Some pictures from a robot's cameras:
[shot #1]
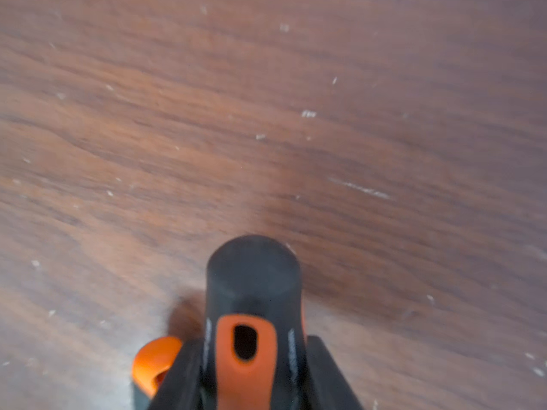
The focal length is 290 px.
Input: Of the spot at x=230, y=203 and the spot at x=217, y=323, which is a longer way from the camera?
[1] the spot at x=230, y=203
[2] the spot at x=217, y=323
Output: [1] the spot at x=230, y=203
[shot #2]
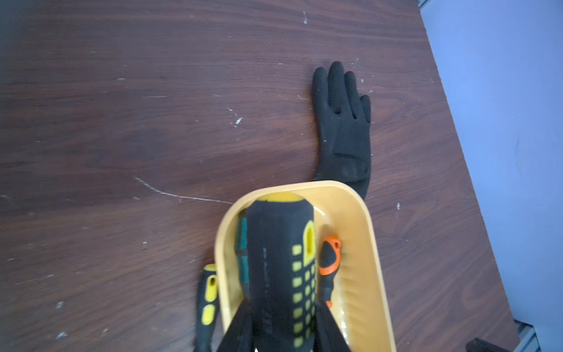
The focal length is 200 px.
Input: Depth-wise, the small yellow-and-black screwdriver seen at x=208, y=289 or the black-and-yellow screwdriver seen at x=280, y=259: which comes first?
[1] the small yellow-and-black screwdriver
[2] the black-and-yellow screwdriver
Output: [2] the black-and-yellow screwdriver
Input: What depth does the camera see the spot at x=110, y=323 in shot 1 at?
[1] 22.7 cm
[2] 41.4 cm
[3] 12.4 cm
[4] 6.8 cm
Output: [3] 12.4 cm
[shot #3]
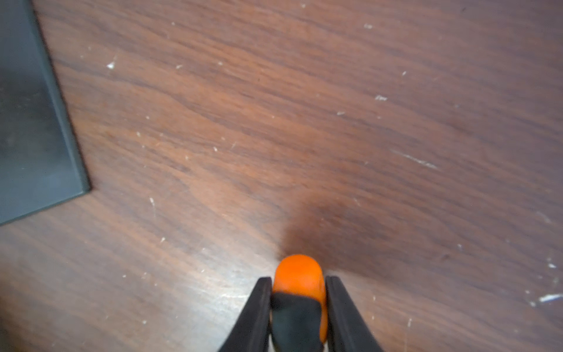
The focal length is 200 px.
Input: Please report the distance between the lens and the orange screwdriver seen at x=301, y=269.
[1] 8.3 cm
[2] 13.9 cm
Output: [1] 8.3 cm
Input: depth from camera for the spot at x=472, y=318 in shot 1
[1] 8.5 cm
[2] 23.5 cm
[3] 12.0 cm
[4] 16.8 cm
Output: [3] 12.0 cm
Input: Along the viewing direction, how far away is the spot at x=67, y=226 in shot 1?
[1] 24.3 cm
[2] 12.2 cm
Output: [2] 12.2 cm
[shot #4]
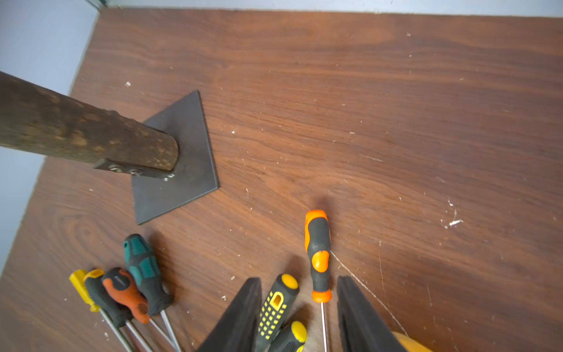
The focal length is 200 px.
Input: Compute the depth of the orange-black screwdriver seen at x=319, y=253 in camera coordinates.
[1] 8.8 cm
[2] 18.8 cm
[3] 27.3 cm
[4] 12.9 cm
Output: [2] 18.8 cm
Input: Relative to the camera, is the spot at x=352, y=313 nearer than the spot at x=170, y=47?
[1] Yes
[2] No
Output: [1] Yes
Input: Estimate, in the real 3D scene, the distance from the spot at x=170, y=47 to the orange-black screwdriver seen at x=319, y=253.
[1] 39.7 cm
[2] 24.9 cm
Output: [1] 39.7 cm
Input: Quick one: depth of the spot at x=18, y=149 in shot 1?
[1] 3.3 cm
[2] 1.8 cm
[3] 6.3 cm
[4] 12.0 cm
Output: [4] 12.0 cm
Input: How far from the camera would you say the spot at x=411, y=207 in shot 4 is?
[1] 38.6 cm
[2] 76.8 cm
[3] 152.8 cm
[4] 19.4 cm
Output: [4] 19.4 cm
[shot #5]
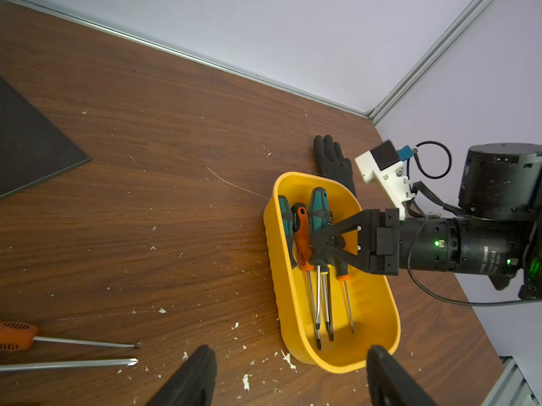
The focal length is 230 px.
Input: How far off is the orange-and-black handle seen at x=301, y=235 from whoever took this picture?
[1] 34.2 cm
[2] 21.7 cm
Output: [1] 34.2 cm
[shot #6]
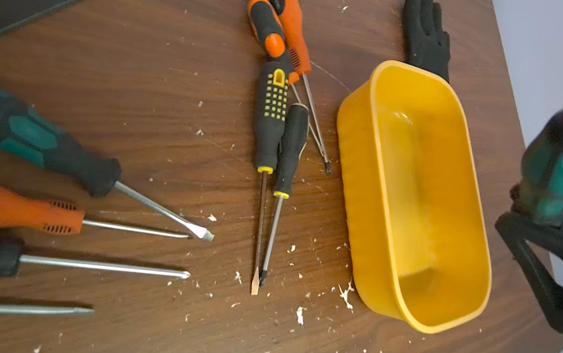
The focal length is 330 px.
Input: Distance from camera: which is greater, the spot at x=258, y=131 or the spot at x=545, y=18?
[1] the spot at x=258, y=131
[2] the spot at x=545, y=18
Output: [2] the spot at x=545, y=18
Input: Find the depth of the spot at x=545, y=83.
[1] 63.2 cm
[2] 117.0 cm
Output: [1] 63.2 cm
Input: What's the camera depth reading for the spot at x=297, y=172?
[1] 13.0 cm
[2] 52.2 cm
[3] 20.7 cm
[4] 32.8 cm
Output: [4] 32.8 cm
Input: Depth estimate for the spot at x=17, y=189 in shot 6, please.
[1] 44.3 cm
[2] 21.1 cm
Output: [2] 21.1 cm
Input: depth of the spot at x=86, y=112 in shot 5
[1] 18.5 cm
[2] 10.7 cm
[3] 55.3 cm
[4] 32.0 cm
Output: [4] 32.0 cm
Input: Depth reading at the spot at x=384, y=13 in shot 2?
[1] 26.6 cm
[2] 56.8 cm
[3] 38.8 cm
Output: [3] 38.8 cm
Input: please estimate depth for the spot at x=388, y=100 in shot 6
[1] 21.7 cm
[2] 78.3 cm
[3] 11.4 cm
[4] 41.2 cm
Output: [4] 41.2 cm
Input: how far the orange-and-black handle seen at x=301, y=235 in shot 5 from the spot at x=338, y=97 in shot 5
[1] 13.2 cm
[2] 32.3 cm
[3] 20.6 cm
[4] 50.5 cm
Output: [4] 50.5 cm
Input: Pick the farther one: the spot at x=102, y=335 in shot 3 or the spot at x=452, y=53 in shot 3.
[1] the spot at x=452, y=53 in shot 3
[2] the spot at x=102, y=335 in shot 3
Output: [2] the spot at x=102, y=335 in shot 3
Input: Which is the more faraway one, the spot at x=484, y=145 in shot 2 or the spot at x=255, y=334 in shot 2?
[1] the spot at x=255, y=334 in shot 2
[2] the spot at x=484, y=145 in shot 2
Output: [2] the spot at x=484, y=145 in shot 2
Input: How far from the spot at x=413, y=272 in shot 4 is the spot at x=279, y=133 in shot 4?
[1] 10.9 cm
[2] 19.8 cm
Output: [2] 19.8 cm
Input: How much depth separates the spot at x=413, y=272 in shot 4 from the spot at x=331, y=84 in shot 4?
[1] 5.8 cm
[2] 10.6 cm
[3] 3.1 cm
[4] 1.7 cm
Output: [1] 5.8 cm
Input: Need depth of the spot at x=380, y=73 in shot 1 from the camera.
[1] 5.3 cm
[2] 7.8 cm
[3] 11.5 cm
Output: [3] 11.5 cm
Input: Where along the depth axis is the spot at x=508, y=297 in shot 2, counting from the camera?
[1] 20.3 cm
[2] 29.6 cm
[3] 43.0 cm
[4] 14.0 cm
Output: [3] 43.0 cm
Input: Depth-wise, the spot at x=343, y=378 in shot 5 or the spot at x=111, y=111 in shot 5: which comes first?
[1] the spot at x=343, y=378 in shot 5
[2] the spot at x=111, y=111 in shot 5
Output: [1] the spot at x=343, y=378 in shot 5
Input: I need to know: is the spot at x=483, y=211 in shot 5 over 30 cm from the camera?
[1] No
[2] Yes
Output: [1] No
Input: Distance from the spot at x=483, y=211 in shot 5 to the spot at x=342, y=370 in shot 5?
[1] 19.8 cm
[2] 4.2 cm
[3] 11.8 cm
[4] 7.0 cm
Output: [1] 19.8 cm
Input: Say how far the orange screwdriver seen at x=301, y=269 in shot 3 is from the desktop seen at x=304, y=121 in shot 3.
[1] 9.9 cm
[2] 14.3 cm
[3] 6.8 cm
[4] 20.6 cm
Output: [3] 6.8 cm
